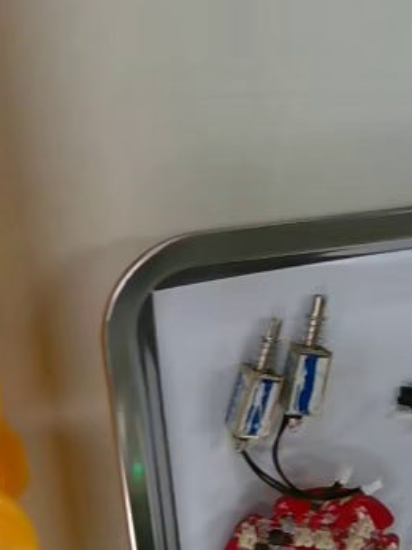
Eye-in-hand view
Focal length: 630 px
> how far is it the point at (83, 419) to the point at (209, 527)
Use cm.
About 8.5 cm, straight-line.
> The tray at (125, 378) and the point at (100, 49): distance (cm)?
Estimated: 12.1 cm.
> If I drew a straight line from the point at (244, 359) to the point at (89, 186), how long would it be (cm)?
Estimated: 9.9 cm.
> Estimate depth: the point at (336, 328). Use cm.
28.1 cm.
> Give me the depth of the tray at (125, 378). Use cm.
Approximately 23.5 cm.
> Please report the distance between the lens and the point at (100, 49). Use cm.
23.5 cm from the camera.
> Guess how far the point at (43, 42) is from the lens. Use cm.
Maybe 22.9 cm.
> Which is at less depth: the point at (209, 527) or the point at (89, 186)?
The point at (89, 186) is in front.
